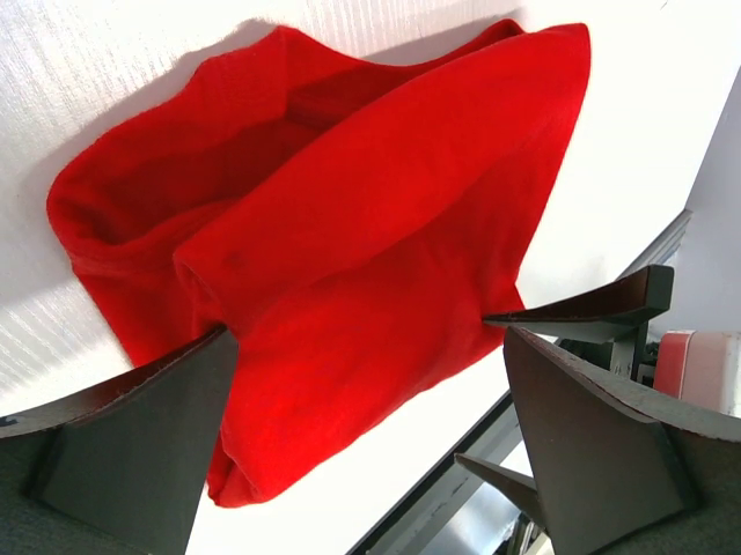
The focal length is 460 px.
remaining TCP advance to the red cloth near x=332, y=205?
1.0 inches
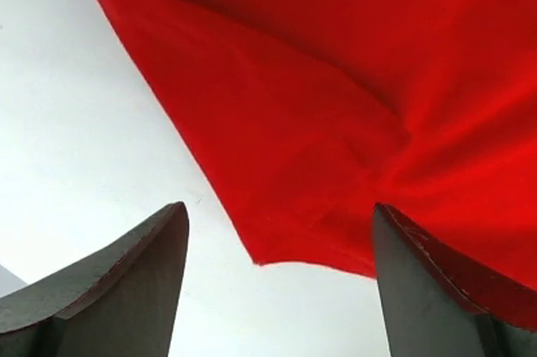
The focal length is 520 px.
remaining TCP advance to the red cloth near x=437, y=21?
1.0 inches
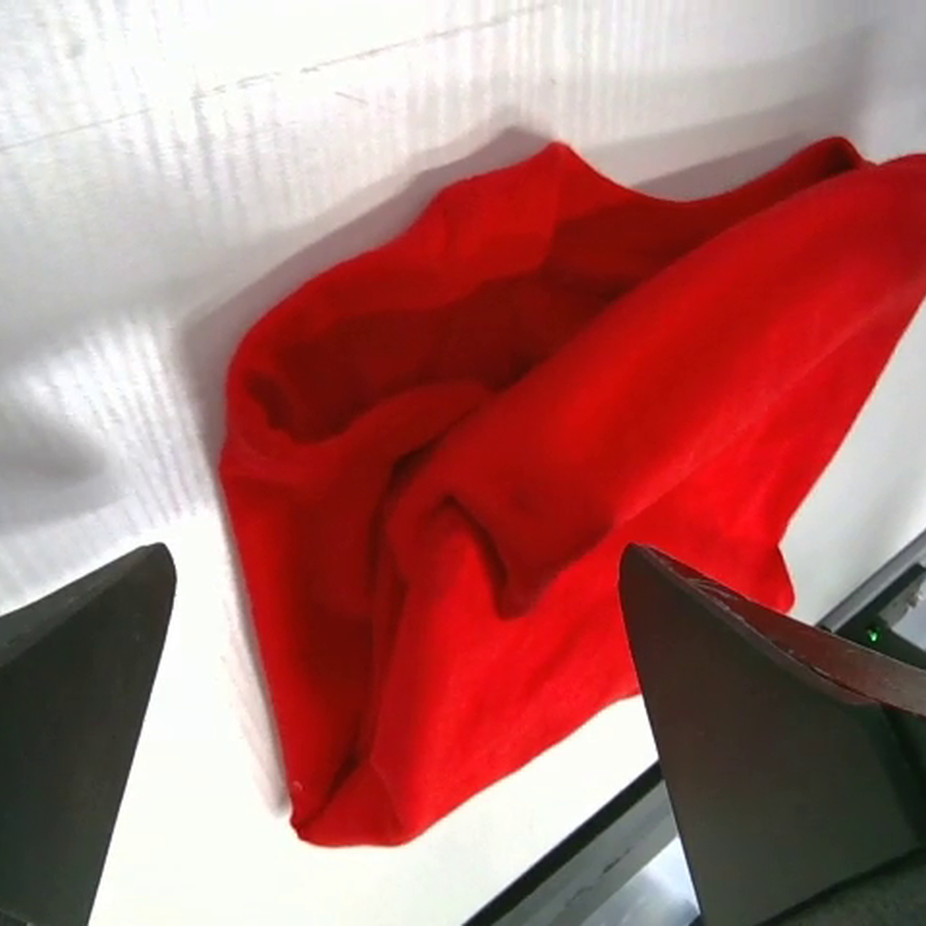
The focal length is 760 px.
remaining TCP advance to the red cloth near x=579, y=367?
1.6 inches
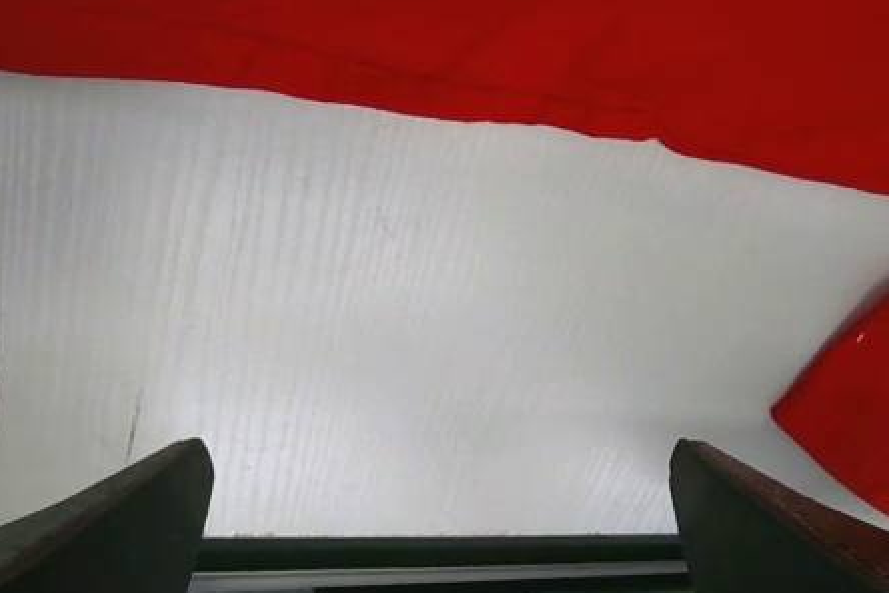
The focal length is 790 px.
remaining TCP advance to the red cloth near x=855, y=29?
6.5 inches
